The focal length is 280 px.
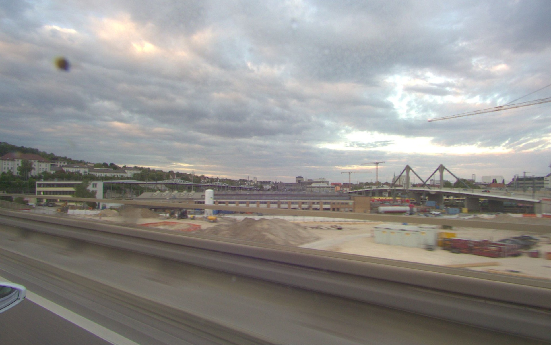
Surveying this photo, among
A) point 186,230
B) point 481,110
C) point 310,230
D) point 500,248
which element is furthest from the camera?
point 481,110

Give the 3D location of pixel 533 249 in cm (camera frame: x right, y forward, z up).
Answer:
(4013, 4383, -1073)

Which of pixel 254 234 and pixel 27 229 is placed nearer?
pixel 27 229

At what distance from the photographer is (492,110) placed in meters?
76.3

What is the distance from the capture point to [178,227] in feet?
224

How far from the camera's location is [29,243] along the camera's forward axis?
6.00 metres

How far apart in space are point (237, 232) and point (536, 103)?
75315 mm

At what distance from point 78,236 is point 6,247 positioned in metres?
2.05

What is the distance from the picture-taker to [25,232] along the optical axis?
6704 mm

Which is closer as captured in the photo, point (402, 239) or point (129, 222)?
point (129, 222)

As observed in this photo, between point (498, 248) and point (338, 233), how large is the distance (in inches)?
1198

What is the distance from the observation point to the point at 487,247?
4161cm

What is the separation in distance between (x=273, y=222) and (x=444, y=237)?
99.1 ft

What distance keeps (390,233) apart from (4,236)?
51.7 meters

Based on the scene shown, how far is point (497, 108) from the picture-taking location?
74435mm

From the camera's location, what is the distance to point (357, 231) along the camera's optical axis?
68.7 meters

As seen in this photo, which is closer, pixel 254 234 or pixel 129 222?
pixel 129 222

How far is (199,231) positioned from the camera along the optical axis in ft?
180

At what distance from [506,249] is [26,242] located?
174 feet

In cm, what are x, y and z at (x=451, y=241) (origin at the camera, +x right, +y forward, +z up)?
(2805, 4504, -982)

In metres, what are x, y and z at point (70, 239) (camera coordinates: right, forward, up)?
(-4.07, 5.58, -1.18)

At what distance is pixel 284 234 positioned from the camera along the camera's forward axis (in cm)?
4786

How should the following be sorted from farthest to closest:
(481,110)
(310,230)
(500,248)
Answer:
(481,110) > (310,230) > (500,248)
